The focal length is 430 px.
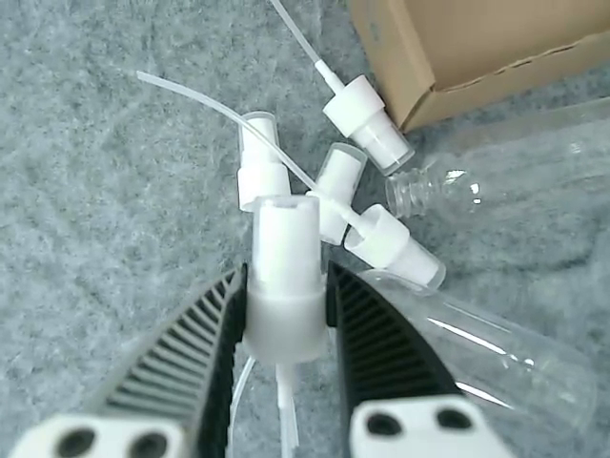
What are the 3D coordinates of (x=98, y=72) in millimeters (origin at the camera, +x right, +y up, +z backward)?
(-92, 73, -194)

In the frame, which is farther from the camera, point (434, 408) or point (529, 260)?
point (529, 260)

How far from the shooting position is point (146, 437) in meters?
0.072

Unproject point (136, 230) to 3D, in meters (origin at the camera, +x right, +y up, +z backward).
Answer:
(-0.074, 0.002, -0.190)

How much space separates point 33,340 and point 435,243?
18.0 centimetres

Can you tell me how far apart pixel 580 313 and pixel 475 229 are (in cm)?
5.5

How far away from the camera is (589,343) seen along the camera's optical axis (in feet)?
0.586

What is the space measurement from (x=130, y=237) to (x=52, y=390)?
0.075 metres

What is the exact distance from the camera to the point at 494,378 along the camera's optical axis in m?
0.179

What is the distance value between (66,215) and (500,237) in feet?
0.620

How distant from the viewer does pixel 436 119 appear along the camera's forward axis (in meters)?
0.180

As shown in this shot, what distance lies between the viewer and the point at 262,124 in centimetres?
17.9

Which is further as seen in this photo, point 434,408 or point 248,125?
point 248,125

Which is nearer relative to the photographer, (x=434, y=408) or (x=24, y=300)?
(x=434, y=408)

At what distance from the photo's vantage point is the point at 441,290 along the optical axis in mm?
182

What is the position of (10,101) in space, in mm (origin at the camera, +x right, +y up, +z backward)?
(-133, 60, -195)

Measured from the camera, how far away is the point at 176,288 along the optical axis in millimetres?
188

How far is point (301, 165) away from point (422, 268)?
2.67 inches

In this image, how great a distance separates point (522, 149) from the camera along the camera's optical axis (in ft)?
0.602

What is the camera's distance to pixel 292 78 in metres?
0.190

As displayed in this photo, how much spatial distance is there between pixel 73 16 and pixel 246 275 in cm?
15.4
